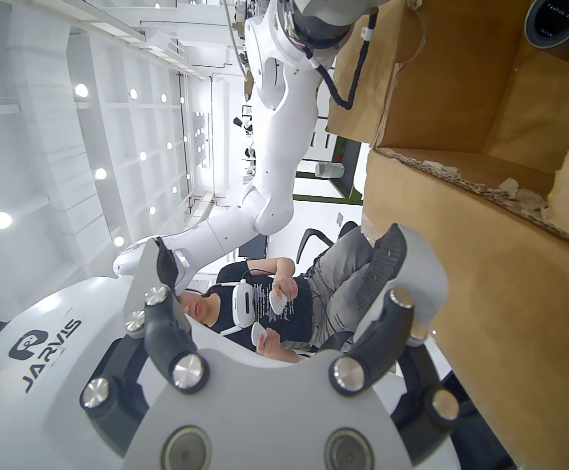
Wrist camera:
<question>Compute the depth difference, the spot at (154,127) minus the spot at (378,213). Use meters.</question>
<answer>5.57m</answer>
<question>Compute the depth difference, the spot at (202,89) minus the spot at (417,97). Use meters.</question>
<answer>6.27m</answer>
<question>Compute the depth difference, the spot at (141,38) minus the spot at (85,311). Use meters.</question>
<answer>4.27m</answer>
